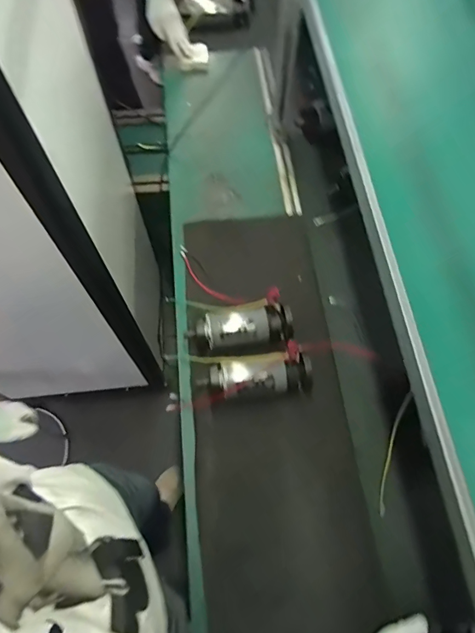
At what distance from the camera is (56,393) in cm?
142.5

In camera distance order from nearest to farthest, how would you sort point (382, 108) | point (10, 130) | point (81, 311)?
point (10, 130)
point (382, 108)
point (81, 311)

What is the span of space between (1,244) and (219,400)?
20.19 inches

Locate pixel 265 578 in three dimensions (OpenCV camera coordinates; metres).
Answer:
(0.052, 0.477, 0.753)

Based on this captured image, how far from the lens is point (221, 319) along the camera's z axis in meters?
0.905

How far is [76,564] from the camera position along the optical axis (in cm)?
39.2

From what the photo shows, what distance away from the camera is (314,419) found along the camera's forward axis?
34.47 inches

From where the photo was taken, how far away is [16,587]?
357 mm

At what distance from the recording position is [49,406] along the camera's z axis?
152.3 cm

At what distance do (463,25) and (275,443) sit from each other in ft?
2.892

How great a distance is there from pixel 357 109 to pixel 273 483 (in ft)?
2.606

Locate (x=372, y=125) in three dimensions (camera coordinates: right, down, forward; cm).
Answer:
(28.7, -40.4, 89.9)

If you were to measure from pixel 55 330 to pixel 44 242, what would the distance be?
343 mm

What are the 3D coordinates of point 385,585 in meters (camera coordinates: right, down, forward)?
(0.244, 0.443, 0.680)

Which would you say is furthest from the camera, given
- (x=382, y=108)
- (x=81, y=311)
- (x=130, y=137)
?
(x=130, y=137)

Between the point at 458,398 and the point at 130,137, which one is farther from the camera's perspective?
the point at 130,137

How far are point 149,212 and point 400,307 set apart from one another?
1.016m

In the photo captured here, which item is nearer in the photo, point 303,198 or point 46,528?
point 46,528

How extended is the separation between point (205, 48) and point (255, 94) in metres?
0.366

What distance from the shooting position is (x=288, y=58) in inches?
40.40

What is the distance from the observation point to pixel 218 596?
0.765 metres

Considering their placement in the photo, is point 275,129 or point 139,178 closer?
point 275,129

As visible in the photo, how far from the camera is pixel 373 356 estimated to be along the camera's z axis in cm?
86.8
